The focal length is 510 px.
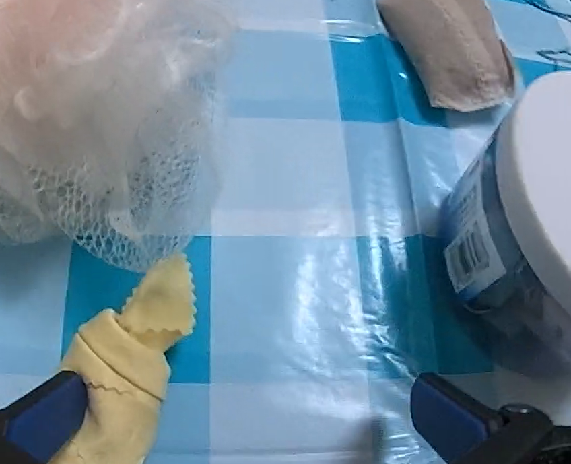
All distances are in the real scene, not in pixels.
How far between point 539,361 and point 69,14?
0.669 ft

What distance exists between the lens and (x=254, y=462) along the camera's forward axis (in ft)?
0.51

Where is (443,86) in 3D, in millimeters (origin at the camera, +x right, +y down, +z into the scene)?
(73, -67, 218)

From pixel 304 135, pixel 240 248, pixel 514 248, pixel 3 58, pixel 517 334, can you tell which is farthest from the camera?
pixel 304 135

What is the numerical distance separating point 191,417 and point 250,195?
87 millimetres

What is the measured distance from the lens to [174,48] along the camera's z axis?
135mm

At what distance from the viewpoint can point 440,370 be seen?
17.4 cm

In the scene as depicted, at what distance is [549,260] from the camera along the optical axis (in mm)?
123

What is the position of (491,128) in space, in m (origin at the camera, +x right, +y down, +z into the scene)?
(0.100, -0.050, 0.225)

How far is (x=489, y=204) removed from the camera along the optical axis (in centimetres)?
14.6

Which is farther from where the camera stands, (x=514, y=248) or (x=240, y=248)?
(x=240, y=248)

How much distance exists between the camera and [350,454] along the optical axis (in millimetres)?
158

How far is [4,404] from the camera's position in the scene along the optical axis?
151 millimetres

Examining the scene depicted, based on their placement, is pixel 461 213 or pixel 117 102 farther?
pixel 461 213

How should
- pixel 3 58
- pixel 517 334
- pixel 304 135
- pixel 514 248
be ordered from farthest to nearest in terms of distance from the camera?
pixel 304 135
pixel 517 334
pixel 514 248
pixel 3 58

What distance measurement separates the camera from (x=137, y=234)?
0.15 m

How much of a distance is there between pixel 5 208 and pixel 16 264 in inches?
1.82

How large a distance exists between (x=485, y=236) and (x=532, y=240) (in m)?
0.02

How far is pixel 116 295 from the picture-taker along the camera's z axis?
0.17 meters

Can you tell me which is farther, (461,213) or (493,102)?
(493,102)

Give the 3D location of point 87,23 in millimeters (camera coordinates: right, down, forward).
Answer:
(-53, -58, 122)

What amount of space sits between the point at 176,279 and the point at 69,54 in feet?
0.24

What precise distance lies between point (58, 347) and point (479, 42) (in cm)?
22.6
